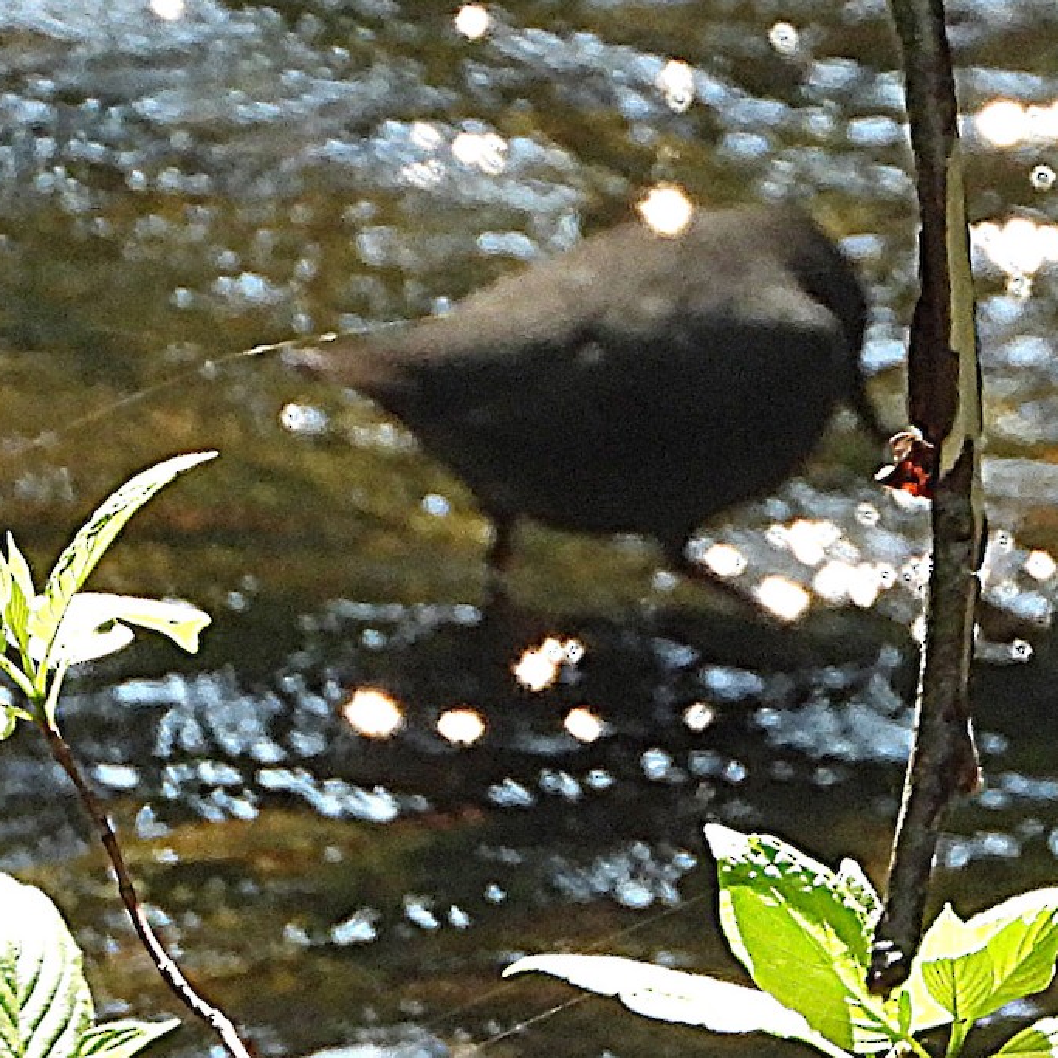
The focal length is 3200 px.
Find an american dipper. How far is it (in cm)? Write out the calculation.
Pixel: (631, 380)
Edge pixels: (307, 367), (860, 329)
Span in pixels = √((860 - 307)² + (367 - 329)²) = 554 px
True span ≈ 14.0 cm
Depth = focal length · true span / span in pixels = 3200 · 14.0 / 554 = 80.9 cm
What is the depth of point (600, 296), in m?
0.811
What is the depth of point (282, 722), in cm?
79.1
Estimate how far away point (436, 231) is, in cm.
97.6
